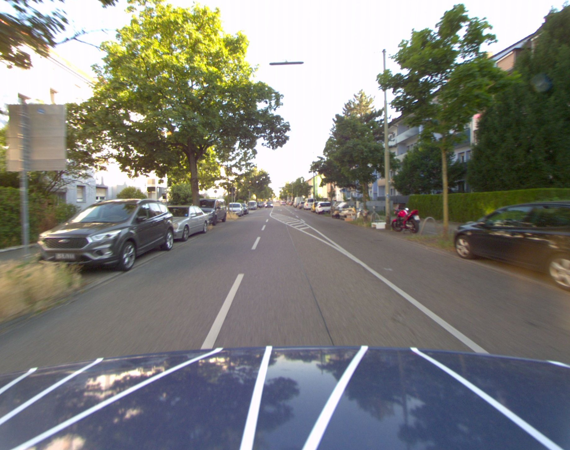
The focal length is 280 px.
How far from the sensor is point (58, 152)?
465 cm

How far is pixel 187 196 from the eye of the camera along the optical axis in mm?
35755

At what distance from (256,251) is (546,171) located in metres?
13.0

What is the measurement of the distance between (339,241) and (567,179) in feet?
33.4

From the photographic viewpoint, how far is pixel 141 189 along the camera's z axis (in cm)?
3123

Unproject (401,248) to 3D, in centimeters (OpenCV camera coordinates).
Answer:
(389, 77, 996)

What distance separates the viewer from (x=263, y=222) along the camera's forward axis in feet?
69.0

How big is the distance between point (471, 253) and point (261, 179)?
53086mm

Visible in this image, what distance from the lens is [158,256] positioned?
8735 millimetres

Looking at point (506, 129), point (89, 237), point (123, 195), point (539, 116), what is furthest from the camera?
point (123, 195)

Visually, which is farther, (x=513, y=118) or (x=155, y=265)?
(x=513, y=118)

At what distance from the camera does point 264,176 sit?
60.9m

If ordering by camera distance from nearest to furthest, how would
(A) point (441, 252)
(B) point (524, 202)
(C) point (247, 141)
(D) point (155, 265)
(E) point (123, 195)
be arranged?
1. (D) point (155, 265)
2. (A) point (441, 252)
3. (B) point (524, 202)
4. (C) point (247, 141)
5. (E) point (123, 195)

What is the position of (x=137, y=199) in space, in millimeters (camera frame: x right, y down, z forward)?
(-13875, -2444, 25397)

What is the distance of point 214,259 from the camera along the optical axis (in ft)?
26.9

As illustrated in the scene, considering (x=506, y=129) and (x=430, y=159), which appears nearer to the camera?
(x=506, y=129)

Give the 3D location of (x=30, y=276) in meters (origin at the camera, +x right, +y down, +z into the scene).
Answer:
(-4.14, 0.83, 4.39)

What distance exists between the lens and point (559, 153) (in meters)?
12.6

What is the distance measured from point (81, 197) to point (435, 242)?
83.7ft

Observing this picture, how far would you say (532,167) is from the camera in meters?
13.0

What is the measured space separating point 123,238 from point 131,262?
0.67 meters

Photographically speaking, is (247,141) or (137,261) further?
(247,141)

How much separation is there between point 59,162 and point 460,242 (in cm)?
917
